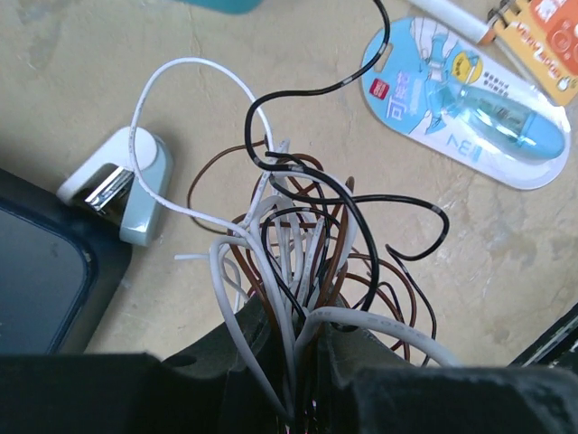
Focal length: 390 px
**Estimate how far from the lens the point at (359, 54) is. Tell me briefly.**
Approximately 262 mm.

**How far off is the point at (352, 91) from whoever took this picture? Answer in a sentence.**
I'd estimate 264 mm.

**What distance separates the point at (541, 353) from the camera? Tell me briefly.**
Maybe 281 mm.

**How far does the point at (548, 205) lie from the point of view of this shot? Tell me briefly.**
278 mm or so.

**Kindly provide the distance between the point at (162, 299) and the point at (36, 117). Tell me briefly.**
Best guess: 137 mm.

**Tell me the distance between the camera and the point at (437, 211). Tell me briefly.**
267 mm.

